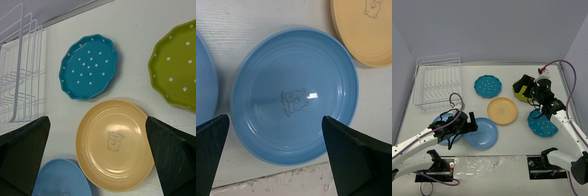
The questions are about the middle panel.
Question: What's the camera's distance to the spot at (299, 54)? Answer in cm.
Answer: 23 cm

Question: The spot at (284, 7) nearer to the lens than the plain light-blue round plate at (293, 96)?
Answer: Yes

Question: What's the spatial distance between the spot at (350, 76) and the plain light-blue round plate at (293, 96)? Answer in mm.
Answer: 95 mm

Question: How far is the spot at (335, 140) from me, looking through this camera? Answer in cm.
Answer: 12 cm

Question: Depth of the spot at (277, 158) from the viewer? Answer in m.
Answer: 0.24 m

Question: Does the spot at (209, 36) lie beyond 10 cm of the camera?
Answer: Yes

